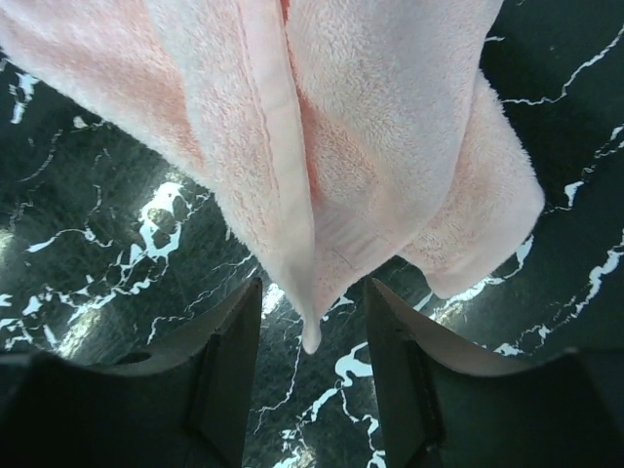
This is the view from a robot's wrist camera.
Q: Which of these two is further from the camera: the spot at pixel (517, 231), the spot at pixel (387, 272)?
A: The spot at pixel (387, 272)
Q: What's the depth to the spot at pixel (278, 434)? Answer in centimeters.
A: Approx. 22.3 cm
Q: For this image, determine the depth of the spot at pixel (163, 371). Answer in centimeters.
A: Approx. 6.1 cm
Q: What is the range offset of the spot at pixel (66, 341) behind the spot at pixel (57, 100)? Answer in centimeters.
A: Approx. 3.4 cm
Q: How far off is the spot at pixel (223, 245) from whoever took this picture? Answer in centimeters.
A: Approx. 19.7 cm
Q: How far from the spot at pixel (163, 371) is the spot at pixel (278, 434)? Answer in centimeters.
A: Approx. 18.7 cm
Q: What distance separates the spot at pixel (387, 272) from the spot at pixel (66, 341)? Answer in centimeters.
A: Approx. 18.9 cm
